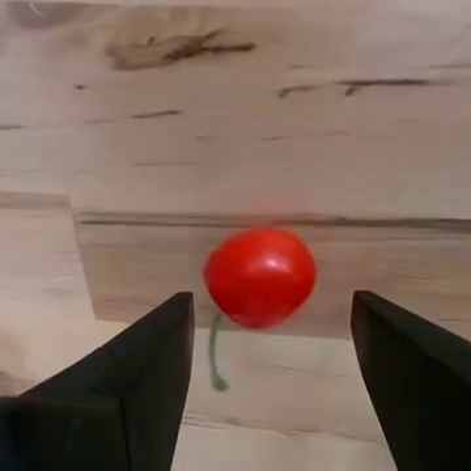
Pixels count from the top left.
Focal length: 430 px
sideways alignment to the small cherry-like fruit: 0.006 m to the left
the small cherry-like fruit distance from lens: 0.101 m
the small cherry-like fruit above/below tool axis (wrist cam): 0.011 m up
